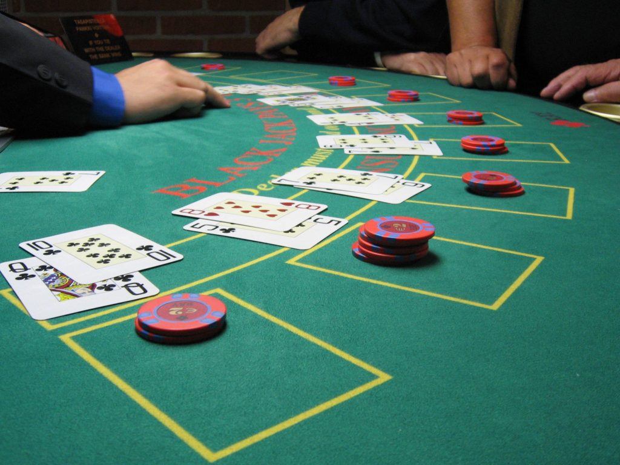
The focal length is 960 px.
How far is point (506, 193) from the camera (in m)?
0.585
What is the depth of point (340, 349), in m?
0.409
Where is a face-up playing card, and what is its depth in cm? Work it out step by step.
Pixel: (276, 238)
Edge pixels: (183, 228), (347, 222)
Size in the image = sqrt((347 - 183)^2 + (228 - 222)^2) = 164 px
True size ≈ 8.9 cm
Distance from the camera = focal length * true size / size in the image = 960 * 8.9 / 164 = 52.1 cm
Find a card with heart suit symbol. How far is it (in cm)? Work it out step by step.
Pixel: (252, 211)
Edge pixels: (172, 211), (326, 208)
Size in the image = sqrt((326 - 172)^2 + (211 - 208)^2) = 154 px
True size ≈ 8.8 cm
Distance from the camera = focal length * true size / size in the image = 960 * 8.8 / 154 = 54.9 cm
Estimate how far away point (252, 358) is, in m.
0.401
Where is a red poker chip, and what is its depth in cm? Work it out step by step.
Pixel: (175, 338)
Edge pixels: (135, 333), (220, 332)
Size in the image = sqrt((220 - 135)^2 + (333 - 332)^2) = 85 px
True size ≈ 3.6 cm
Distance from the camera = focal length * true size / size in the image = 960 * 3.6 / 85 = 40.7 cm
